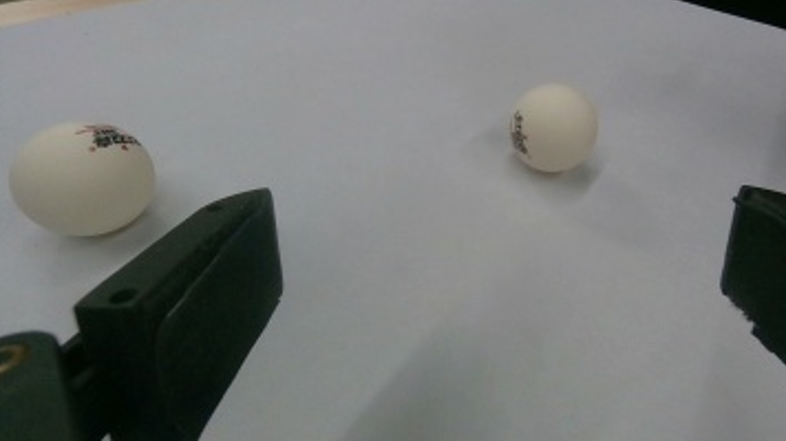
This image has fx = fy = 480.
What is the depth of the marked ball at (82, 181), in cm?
15.7
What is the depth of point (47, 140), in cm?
15.4
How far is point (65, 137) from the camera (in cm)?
15.4
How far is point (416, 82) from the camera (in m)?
0.28
